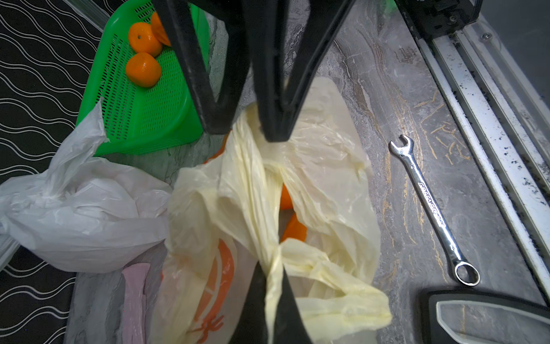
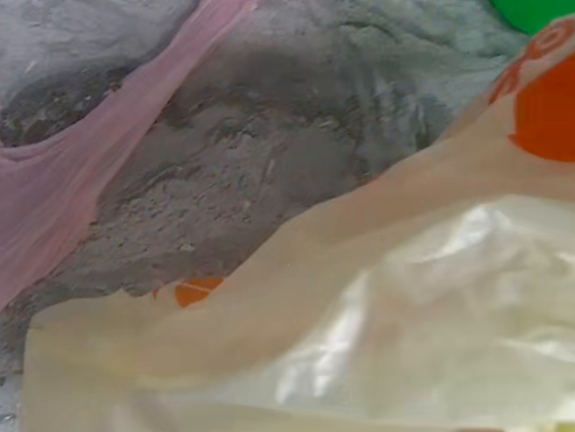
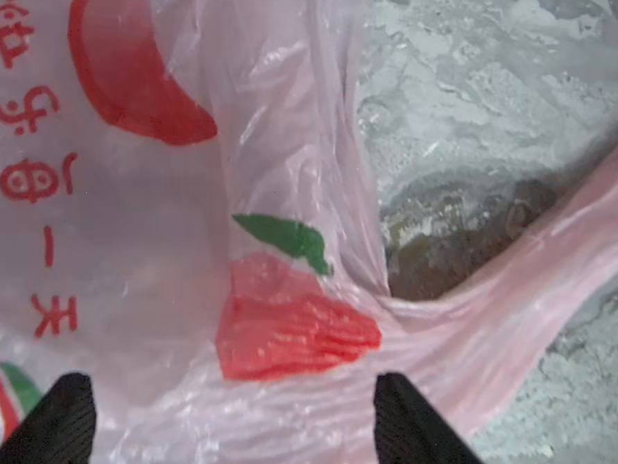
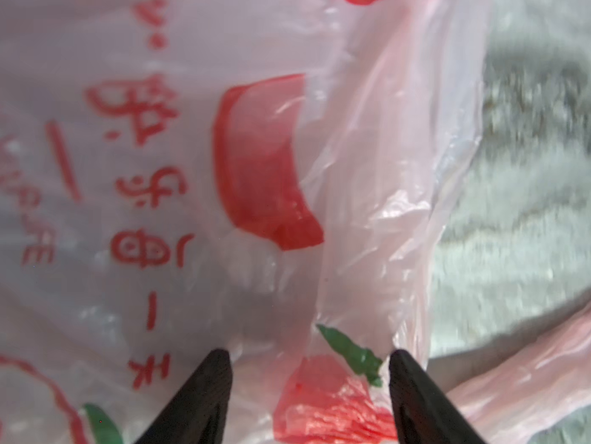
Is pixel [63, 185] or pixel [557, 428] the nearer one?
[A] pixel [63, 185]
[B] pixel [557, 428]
A

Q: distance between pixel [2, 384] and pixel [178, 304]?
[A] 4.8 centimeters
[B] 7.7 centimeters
A

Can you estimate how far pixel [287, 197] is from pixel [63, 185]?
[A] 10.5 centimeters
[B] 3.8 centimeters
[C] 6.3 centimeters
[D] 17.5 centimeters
C

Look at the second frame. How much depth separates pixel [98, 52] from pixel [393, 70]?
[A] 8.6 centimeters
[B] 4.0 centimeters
A

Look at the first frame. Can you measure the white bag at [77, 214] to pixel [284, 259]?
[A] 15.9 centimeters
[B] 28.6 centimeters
B

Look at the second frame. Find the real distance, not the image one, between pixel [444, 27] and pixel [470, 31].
2.0 centimeters

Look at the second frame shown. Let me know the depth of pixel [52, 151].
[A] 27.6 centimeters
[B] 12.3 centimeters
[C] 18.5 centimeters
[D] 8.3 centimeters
A

